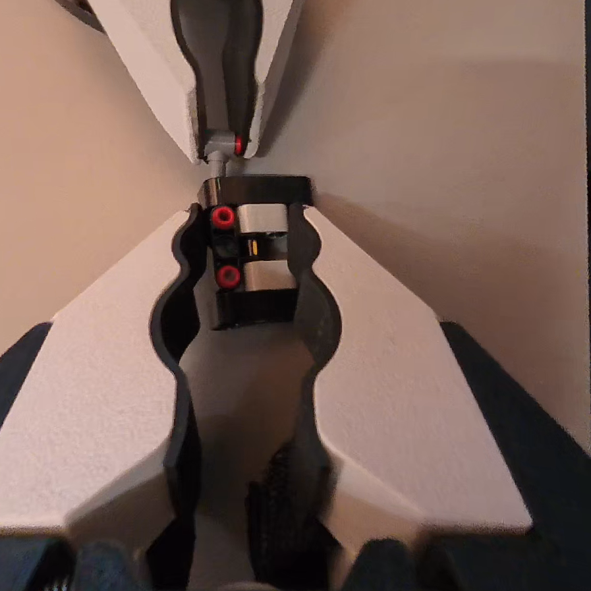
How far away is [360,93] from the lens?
0.161 metres

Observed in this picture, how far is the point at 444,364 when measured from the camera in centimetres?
8.8

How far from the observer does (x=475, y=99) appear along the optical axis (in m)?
0.163

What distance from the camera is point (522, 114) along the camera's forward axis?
16.2cm

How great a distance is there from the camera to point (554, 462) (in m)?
0.074

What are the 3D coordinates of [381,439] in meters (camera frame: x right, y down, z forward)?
(0.011, 0.019, 0.075)

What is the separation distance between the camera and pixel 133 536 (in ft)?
0.230

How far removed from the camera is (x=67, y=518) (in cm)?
6.2

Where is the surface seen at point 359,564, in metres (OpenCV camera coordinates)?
(0.006, 0.029, 0.060)

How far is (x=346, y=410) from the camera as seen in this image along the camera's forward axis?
7.9 cm
